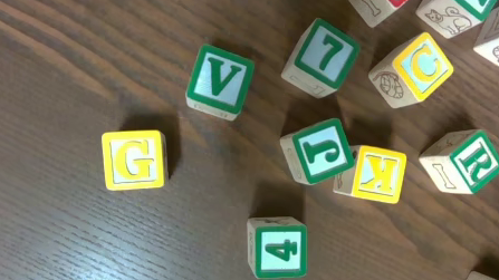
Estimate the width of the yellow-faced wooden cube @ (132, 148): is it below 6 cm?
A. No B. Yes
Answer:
B
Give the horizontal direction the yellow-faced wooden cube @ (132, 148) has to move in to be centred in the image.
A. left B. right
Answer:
B
